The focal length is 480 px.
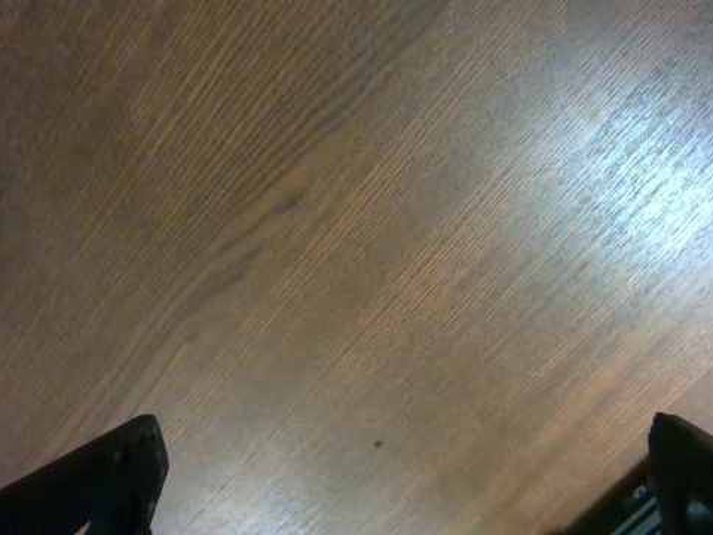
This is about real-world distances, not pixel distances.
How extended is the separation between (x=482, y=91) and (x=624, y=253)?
12.8 centimetres

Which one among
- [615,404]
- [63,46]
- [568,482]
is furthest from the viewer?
[568,482]

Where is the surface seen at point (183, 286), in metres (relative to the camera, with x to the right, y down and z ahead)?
(-0.088, 0.010, 0.255)

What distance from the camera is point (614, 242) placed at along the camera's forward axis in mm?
263

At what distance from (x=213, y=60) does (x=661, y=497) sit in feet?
0.729

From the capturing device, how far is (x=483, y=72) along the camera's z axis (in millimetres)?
224

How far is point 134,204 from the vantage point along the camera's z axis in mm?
238

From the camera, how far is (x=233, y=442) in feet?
0.970

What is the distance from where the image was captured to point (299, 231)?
24.9 centimetres

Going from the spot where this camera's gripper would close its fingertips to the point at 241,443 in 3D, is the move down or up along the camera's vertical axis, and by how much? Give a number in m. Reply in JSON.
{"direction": "down", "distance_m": 0.072}

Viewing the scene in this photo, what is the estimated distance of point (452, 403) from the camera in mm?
297

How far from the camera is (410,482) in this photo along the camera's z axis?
31.9 centimetres

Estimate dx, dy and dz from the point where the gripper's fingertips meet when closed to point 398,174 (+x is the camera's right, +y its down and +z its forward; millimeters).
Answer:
(14, -81, 146)

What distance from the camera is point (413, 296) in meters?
0.267

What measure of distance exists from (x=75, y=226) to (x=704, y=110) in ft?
1.063

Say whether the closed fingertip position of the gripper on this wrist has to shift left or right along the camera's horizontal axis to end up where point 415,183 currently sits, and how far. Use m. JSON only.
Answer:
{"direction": "right", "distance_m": 0.022}

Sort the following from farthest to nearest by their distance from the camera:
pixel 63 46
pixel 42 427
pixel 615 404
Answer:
pixel 615 404 → pixel 42 427 → pixel 63 46

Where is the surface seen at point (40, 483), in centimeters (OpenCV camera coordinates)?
(-4.4, 3.1, 7.2)

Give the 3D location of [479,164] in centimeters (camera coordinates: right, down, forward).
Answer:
(6.3, -5.3, 24.1)

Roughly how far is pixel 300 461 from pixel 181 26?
24.7 cm

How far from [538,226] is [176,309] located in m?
0.198

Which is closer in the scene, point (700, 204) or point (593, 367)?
point (700, 204)

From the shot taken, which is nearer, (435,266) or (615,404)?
(435,266)

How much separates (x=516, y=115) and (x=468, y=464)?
224 millimetres

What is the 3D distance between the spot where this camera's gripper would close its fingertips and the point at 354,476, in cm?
24.1

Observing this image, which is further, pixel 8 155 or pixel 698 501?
pixel 8 155

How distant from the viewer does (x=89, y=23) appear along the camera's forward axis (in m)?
0.208
